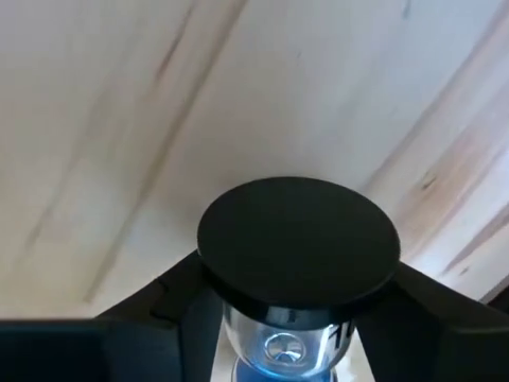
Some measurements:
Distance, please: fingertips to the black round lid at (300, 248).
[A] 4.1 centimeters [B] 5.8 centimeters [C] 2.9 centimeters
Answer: [C]
